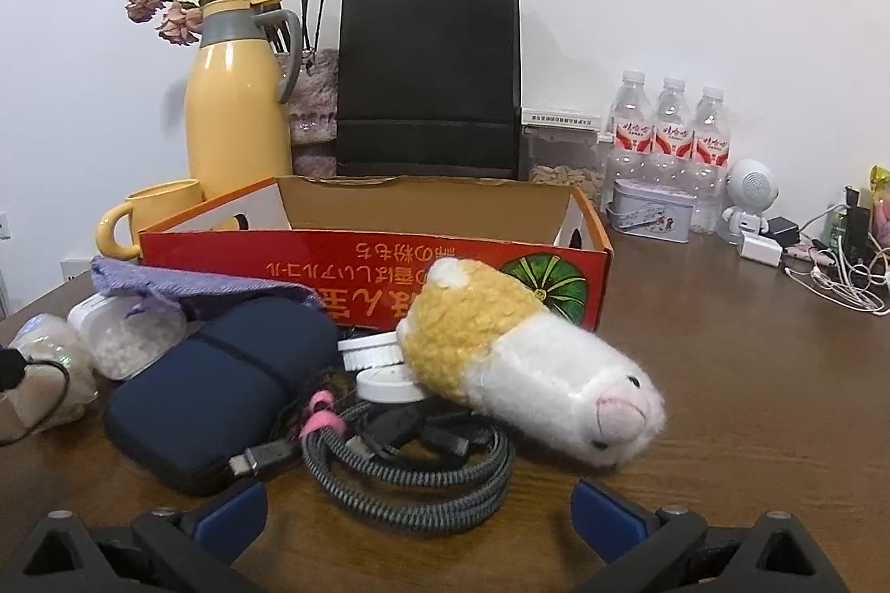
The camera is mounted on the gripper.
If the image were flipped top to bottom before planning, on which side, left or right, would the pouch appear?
left
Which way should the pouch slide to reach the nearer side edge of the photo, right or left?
left
